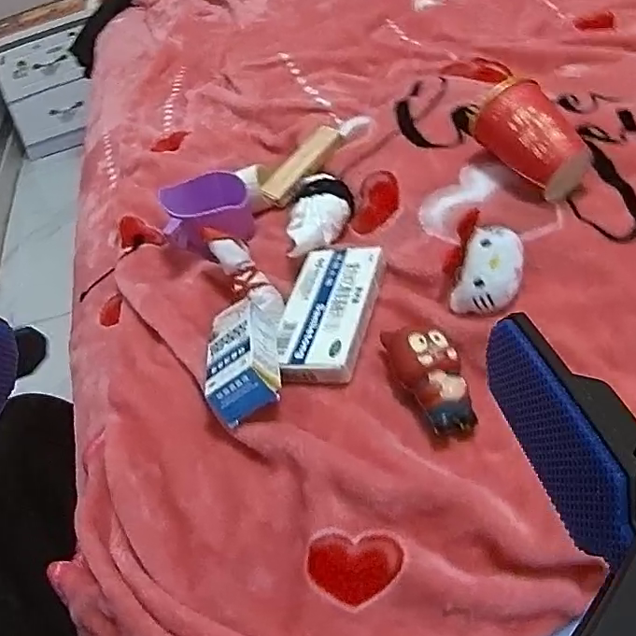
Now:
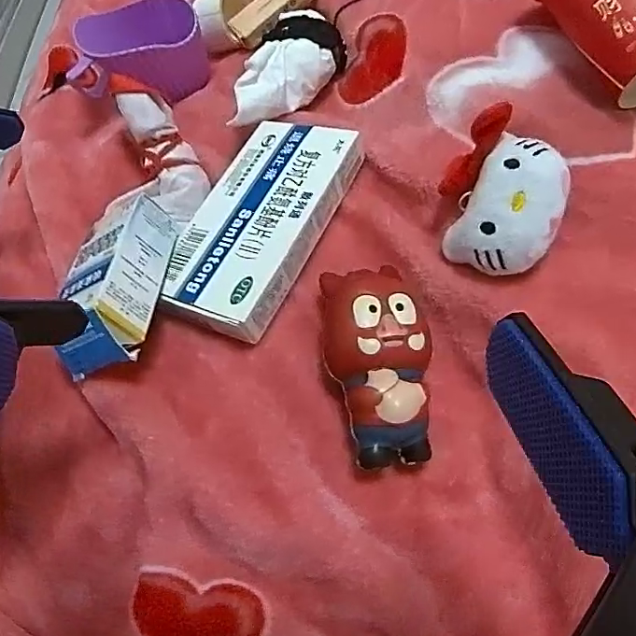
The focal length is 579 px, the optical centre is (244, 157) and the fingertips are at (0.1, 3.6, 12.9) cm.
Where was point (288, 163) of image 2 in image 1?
[339, 273]
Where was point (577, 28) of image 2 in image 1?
[510, 156]
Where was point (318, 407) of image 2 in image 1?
[398, 413]
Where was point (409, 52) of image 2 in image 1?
[401, 193]
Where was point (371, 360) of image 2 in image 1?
[429, 367]
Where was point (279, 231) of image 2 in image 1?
[348, 312]
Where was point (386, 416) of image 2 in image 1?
[446, 397]
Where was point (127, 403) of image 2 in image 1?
[275, 432]
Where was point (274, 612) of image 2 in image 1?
[407, 545]
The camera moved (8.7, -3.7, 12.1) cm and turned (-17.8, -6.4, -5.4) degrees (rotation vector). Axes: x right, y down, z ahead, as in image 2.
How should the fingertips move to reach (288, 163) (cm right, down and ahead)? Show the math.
In image 1: (339, 273)
Lens distortion: small
With the camera's turn undone = (339, 273) rotated by (17.8, 6.4, 5.4) degrees = (402, 104)
Disparity in x = 402 - 288 = 114 px
Pixels from centre = 402 - 244 = 158 px
Depth = (focal length * move right - pixels from centre * move ahead) / disparity = (579 * 8.7 - 158 * 12.1) / 114 = (5037.3 - 1911.8) / 114 = 3125.5 / 114 = 27.4 cm
Right of the camera = (x - centre x) * depth / focal length = (288 - 244) * 27.4 / 579 = 2.1 cm
Down from the camera = (y - centre y) * depth / focal length = (163 - 157) * 27.4 / 579 = 0.3 cm
From the fingertips = (right, down, depth) - fingertips = (2.1, 0.3, 27.4) - (0.1, 3.6, 12.9) = (2.0, -3.3, 14.5) cm
Between the fingers? no
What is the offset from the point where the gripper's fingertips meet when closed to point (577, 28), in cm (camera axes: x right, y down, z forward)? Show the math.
In image 1: (510, 156)
Lens distortion: too large to triangulate
Depth ≈ 23.1 cm
Right of the camera ≈ 15.4 cm
Down from the camera ≈ -6.0 cm
From the fingertips = (right, down, depth) - fingertips = (15.4, -6.0, 23.1) - (0.1, 3.6, 12.9) = (15.3, -9.6, 10.2) cm
Between the fingers? no
